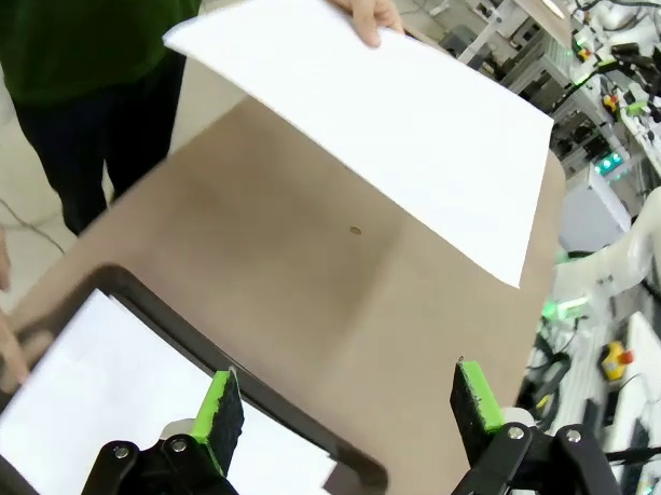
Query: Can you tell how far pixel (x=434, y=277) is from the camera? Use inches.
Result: approximately 21 inches
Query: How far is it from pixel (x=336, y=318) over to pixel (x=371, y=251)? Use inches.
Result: approximately 4 inches
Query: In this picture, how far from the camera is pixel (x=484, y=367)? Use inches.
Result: approximately 20 inches
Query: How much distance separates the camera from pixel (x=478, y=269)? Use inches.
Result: approximately 23 inches
